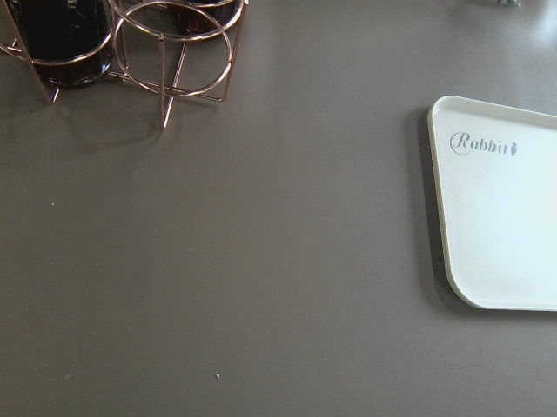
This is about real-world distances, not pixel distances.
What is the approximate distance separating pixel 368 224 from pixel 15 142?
0.976 feet

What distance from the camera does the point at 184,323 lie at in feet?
0.990

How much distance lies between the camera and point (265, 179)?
1.169 feet

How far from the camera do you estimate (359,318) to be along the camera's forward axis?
13.33 inches

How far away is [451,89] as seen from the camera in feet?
1.476

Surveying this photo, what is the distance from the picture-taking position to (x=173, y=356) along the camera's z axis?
0.960ft

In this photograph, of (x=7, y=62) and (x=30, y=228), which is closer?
(x=30, y=228)

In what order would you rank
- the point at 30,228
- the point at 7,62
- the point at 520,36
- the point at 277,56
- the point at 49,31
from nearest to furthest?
the point at 49,31, the point at 30,228, the point at 7,62, the point at 277,56, the point at 520,36

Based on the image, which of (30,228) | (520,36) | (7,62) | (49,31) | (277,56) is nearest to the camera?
(49,31)

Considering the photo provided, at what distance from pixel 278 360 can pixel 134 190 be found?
0.574 ft

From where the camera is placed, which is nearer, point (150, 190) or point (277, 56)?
point (150, 190)

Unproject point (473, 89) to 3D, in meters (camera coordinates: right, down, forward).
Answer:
(0.222, -0.139, 0.460)

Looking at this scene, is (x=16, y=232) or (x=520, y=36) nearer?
(x=16, y=232)

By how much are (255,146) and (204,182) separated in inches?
2.28

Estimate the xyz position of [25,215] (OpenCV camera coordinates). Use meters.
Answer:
(-0.185, 0.003, 0.296)

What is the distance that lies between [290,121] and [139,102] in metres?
0.135

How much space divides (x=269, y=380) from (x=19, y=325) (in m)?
0.179

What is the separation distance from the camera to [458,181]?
410 millimetres

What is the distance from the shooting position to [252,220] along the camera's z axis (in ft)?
1.120

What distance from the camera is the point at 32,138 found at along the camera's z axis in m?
0.314

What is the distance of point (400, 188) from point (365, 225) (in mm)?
57

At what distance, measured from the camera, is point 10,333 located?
0.888 ft

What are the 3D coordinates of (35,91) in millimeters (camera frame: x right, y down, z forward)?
(-198, -97, 327)
